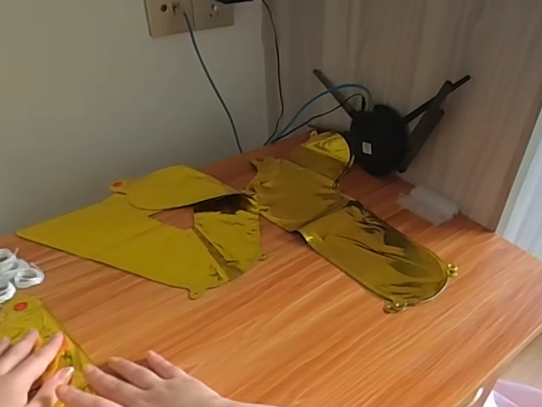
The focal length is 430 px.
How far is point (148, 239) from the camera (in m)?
0.647
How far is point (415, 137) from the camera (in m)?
0.706
